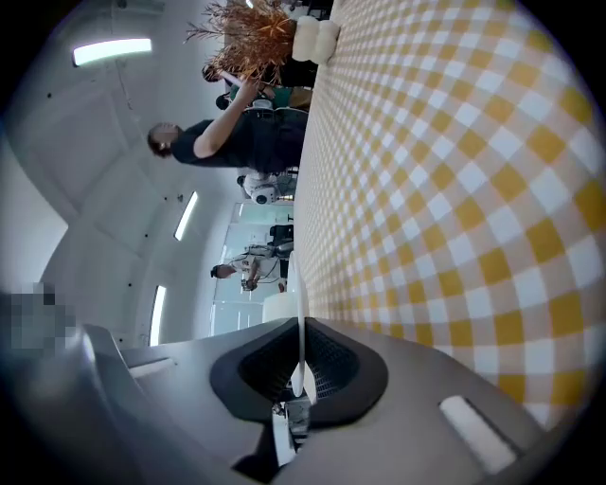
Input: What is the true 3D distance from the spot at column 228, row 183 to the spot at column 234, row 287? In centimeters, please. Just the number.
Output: 303
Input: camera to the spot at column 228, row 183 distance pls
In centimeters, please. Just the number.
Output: 385
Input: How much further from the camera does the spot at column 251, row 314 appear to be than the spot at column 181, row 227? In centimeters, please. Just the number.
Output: 58
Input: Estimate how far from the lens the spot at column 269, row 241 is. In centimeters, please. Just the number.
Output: 382
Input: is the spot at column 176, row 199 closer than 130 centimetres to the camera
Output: No
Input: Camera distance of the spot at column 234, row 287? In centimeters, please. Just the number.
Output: 310
